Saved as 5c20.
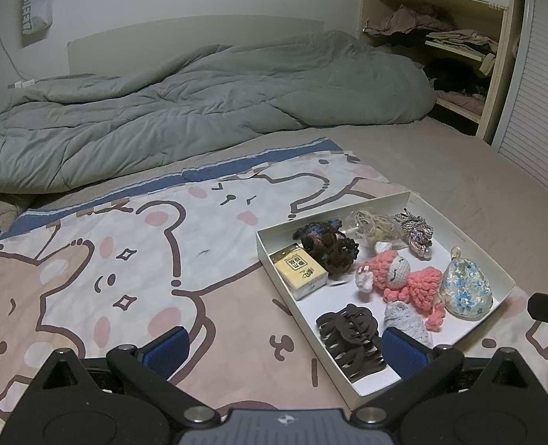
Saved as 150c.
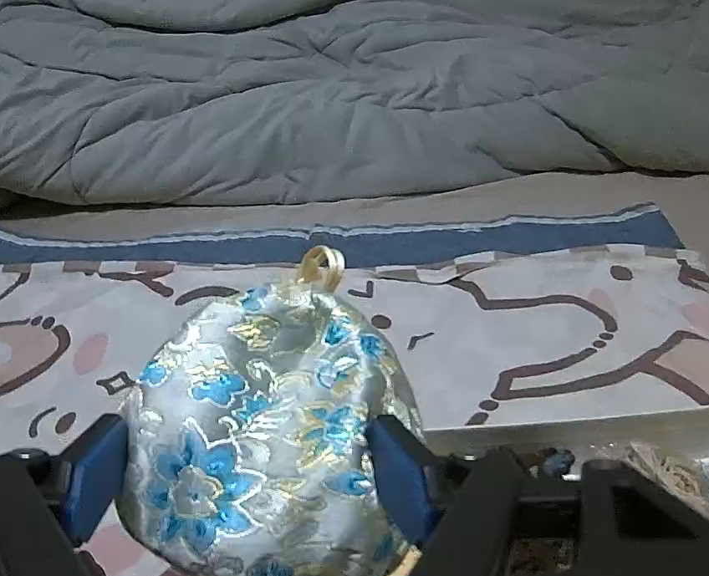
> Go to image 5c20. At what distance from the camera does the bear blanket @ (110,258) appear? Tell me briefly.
431 mm, roughly.
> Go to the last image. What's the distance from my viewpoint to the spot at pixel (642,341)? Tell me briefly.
Roughly 489 mm.
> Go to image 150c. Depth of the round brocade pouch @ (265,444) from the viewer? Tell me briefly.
About 121 mm from the camera.
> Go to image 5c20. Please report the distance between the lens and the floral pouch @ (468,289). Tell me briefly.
It's 349 mm away.
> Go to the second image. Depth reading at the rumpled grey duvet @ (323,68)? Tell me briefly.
Roughly 862 mm from the viewpoint.
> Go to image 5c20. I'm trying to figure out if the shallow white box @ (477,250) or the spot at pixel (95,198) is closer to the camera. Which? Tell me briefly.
Going with the shallow white box @ (477,250).
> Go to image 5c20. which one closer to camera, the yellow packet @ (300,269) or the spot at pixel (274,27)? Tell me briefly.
The yellow packet @ (300,269) is nearer.
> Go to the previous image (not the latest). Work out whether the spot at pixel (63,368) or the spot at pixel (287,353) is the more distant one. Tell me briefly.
The spot at pixel (287,353).
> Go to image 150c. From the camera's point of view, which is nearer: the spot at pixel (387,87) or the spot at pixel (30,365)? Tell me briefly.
The spot at pixel (30,365) is nearer.
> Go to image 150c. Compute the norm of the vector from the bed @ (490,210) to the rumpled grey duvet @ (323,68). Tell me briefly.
That's roughly 336 mm.
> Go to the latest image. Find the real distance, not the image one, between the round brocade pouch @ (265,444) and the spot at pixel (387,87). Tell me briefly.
That's roughly 724 mm.
